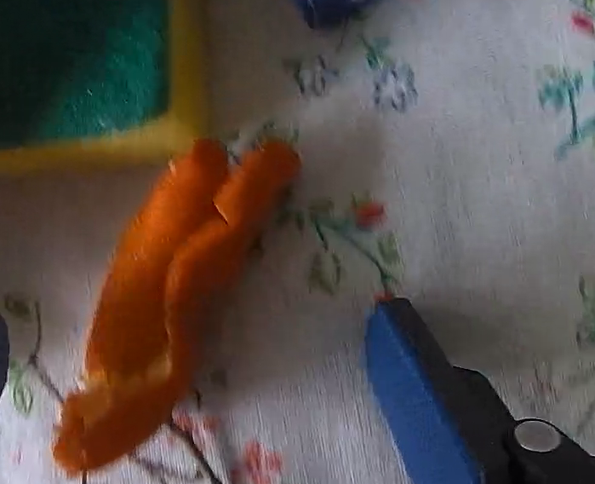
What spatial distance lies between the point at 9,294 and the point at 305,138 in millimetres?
92

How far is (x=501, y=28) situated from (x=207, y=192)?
0.297 feet

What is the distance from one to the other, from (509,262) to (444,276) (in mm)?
16

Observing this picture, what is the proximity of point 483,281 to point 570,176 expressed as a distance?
35mm

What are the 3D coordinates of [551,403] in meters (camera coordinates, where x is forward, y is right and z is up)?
(0.125, 0.062, -0.040)

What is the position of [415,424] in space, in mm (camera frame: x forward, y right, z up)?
(97, 22, -32)

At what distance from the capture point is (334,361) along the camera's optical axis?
0.135 metres

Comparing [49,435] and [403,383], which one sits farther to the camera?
[49,435]

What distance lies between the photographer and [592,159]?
0.132 m

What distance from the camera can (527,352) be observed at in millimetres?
128

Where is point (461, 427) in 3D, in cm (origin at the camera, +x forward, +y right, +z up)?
(8.3, 2.6, -2.9)

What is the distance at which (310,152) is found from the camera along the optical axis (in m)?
0.141

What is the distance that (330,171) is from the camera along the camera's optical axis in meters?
0.140

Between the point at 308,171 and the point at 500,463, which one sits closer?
the point at 500,463

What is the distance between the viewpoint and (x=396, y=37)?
14.2 centimetres

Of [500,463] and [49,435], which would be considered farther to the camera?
[49,435]

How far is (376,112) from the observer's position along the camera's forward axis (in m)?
0.140

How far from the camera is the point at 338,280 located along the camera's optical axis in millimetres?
137

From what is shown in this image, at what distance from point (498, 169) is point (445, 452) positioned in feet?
0.250

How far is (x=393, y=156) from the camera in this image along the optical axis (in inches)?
5.47

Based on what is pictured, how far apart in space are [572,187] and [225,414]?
0.101 meters
